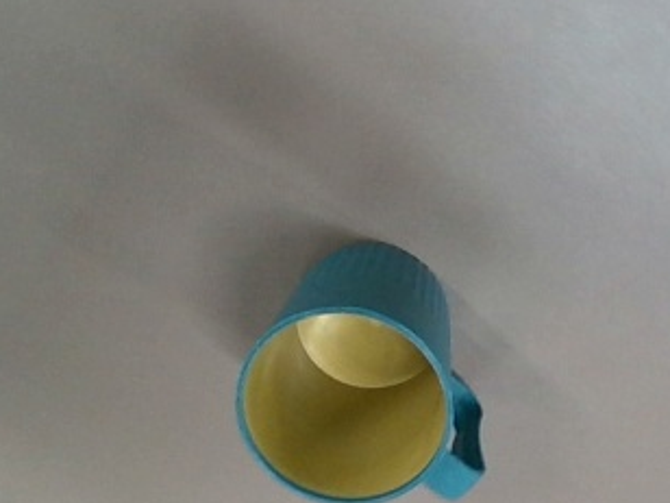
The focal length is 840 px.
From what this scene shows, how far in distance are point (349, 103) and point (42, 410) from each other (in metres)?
0.222

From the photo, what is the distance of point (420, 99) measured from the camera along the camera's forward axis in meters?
0.370

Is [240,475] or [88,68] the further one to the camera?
[240,475]

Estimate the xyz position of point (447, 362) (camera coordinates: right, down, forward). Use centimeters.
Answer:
(4.4, 4.3, 32.4)

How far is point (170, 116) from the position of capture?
15.44 inches

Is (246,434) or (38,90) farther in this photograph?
(38,90)

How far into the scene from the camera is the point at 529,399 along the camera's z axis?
40.2cm

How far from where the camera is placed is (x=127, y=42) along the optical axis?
1.267 feet

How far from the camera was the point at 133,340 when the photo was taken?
428 millimetres

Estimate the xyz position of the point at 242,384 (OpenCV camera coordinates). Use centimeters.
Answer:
(-3.3, 4.9, 32.0)

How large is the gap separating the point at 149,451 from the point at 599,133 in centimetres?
27.3

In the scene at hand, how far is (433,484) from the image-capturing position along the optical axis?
0.335 m

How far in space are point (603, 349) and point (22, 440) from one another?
296mm

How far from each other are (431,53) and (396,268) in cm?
9.5

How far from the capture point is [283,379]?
0.371 m

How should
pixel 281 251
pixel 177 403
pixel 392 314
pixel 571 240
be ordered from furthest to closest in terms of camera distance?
pixel 177 403
pixel 281 251
pixel 571 240
pixel 392 314

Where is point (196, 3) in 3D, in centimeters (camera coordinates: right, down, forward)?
(-5.9, -10.8, 37.6)

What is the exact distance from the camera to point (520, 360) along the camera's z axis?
1.303 feet

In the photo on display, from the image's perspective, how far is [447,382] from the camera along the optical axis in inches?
12.32

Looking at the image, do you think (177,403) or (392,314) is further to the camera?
(177,403)

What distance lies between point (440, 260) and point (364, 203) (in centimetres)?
4.4

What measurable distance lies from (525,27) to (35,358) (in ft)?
0.936

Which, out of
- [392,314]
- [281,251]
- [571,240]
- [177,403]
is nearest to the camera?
[392,314]
